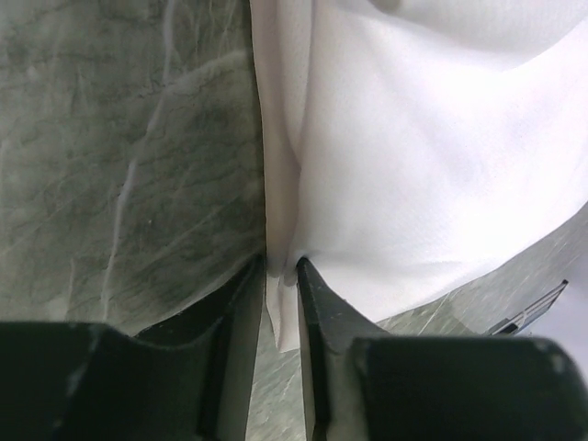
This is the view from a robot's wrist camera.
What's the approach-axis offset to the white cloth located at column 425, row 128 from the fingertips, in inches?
The white cloth located at column 425, row 128 is 1.5 in ahead.
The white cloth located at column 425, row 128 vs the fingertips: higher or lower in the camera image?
In the camera image, the white cloth located at column 425, row 128 appears higher than the fingertips.
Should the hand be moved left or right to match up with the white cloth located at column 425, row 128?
Should be right.
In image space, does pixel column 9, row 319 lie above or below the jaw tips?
Pixel column 9, row 319 appears below the jaw tips in the image.
